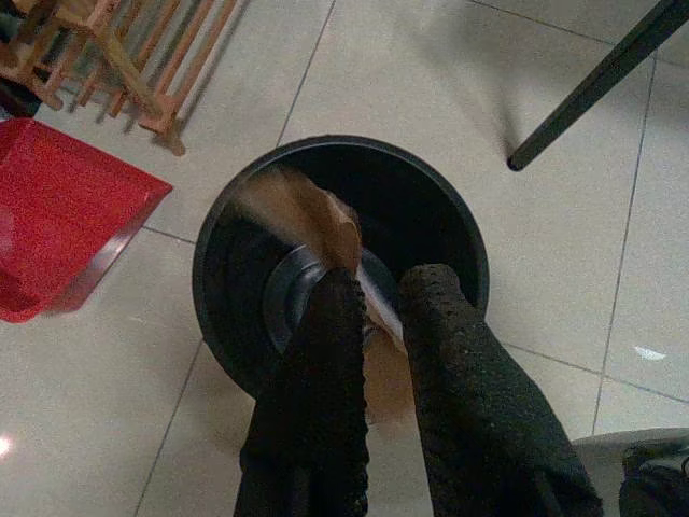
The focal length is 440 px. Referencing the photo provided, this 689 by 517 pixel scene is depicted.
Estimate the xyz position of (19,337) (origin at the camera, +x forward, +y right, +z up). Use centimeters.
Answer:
(54.6, -41.6, -10.3)

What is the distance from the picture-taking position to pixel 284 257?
1.842 feet

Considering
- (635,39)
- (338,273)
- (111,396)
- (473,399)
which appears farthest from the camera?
(111,396)

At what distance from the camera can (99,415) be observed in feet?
1.78

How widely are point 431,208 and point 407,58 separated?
0.37 meters

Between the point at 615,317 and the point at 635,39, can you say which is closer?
the point at 635,39

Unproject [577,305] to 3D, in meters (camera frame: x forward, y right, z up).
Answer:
(0.618, 0.328, -0.070)

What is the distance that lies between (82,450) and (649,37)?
0.76 meters

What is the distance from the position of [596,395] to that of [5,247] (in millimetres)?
813

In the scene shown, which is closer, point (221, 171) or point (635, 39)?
point (635, 39)

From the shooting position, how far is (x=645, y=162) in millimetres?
681

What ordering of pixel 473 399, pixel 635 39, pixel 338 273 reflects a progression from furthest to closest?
pixel 635 39 > pixel 338 273 > pixel 473 399

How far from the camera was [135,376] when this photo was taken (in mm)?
556

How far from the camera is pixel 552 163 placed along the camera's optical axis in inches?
25.90

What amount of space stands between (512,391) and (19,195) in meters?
0.69

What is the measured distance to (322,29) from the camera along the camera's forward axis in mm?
676

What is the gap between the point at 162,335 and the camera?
569 mm

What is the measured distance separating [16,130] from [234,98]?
0.29 metres

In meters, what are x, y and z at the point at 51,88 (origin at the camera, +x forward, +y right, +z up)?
(0.579, -0.399, 0.225)

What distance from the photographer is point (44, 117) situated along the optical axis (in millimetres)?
606

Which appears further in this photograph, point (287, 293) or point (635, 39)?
point (287, 293)

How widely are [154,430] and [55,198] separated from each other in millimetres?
332

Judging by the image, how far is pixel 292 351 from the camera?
2.88 inches
